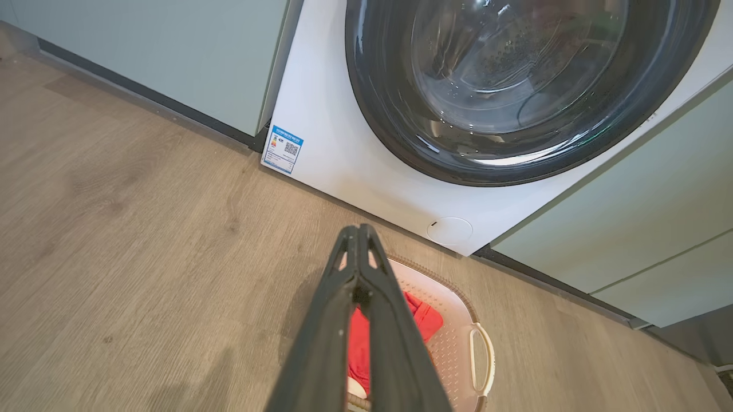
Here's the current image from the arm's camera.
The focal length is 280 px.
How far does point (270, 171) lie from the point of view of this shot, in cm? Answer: About 68.7 cm
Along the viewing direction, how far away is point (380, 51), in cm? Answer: About 42.5 cm
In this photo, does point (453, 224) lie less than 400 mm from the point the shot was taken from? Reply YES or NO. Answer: NO
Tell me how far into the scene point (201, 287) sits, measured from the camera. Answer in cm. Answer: About 46.4 cm
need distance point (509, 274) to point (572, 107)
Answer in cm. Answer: About 58.7 cm
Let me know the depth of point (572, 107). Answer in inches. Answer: About 17.4 in
